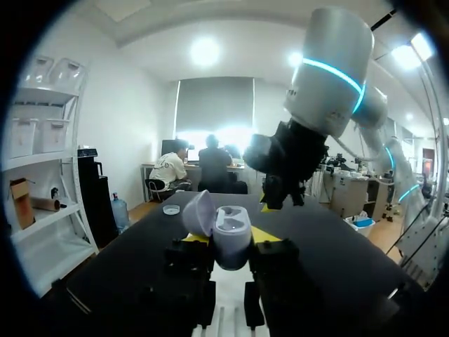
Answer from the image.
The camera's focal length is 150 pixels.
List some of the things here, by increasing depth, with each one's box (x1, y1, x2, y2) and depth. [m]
blue water bottle: [112, 192, 130, 234], 1.299 m
black chair: [145, 179, 165, 201], 1.607 m
computer monitor: [161, 140, 176, 156], 2.569 m
computer monitor: [187, 149, 199, 163], 2.691 m

